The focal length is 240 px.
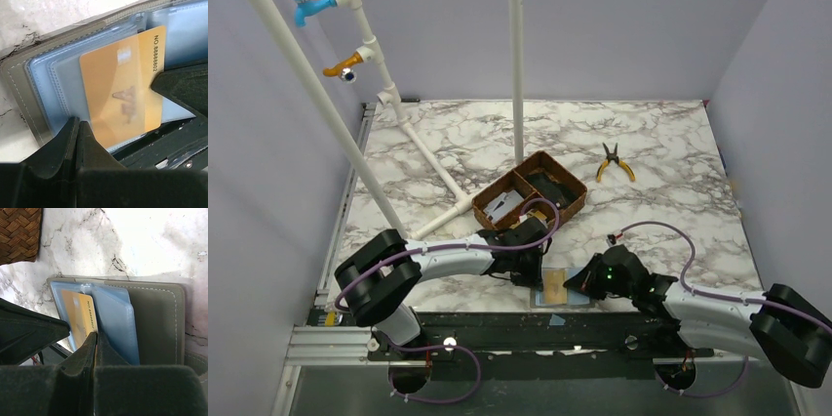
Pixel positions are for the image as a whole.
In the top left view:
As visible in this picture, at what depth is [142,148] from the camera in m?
0.236

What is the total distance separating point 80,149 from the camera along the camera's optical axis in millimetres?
94

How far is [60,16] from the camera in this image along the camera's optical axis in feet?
0.374

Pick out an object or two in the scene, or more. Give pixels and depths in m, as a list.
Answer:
- card holder (16, 78): 0.117 m

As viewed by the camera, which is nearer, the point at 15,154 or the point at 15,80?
the point at 15,80

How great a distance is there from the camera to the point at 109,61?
13.2 centimetres

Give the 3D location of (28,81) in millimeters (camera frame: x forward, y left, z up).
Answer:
(120, 39, 12)

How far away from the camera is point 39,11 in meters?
0.108

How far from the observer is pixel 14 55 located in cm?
11.3

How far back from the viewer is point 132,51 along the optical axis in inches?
5.34

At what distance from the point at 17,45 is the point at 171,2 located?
0.090 m

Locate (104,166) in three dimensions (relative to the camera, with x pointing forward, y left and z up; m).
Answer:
(0.079, 0.000, -0.021)

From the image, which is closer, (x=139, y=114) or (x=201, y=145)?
(x=139, y=114)

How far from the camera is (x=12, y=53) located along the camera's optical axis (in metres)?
0.113

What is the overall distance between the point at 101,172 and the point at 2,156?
135 millimetres

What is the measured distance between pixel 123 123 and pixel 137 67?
0.144 ft

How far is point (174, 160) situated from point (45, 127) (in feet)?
0.626

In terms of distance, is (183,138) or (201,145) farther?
(201,145)
